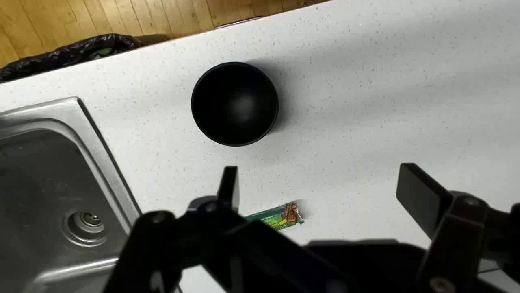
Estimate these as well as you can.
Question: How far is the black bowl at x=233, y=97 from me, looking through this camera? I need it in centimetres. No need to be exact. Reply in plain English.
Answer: In camera coordinates, the black bowl at x=233, y=97 has a depth of 47 centimetres.

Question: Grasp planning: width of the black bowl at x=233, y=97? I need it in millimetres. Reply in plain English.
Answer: To grasp the black bowl at x=233, y=97, the gripper must open about 120 millimetres.

